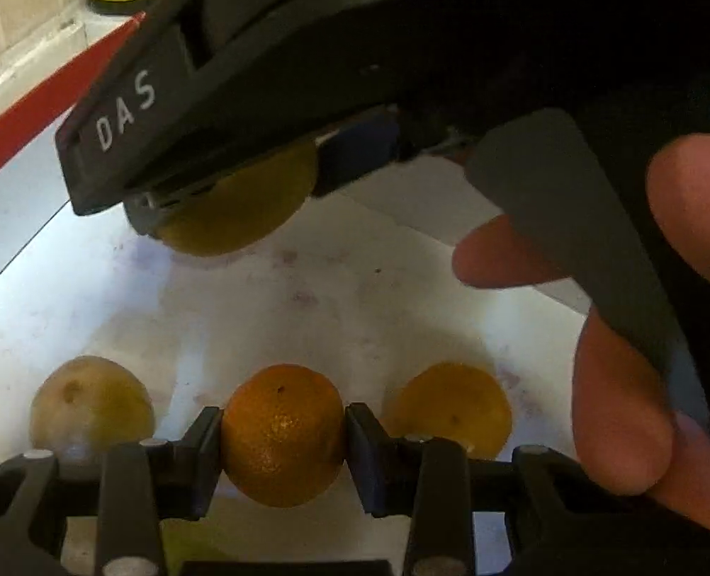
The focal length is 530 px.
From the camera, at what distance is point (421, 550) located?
0.215ft

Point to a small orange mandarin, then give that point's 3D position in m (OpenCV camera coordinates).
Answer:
[282, 432], at (-0.016, 0.034, 0.119)

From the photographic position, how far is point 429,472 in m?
0.09

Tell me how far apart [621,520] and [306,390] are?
80 millimetres

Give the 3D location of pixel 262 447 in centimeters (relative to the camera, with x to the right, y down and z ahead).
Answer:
(-2.1, 3.7, 11.9)

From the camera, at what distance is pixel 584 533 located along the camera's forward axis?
6.7 centimetres

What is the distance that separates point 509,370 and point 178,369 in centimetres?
15.3

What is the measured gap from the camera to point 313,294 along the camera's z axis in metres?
0.25

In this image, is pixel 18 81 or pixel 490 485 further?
pixel 18 81

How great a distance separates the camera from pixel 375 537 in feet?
0.63

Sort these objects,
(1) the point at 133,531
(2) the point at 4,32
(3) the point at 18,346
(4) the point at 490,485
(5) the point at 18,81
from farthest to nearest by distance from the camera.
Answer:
(5) the point at 18,81 → (2) the point at 4,32 → (3) the point at 18,346 → (4) the point at 490,485 → (1) the point at 133,531

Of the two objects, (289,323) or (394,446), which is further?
(289,323)

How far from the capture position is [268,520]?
0.613ft

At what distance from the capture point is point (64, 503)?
8.1 cm

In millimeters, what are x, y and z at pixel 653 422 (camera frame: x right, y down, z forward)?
(44, 19, 66)

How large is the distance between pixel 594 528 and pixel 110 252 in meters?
0.25

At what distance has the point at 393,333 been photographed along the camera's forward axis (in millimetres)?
247
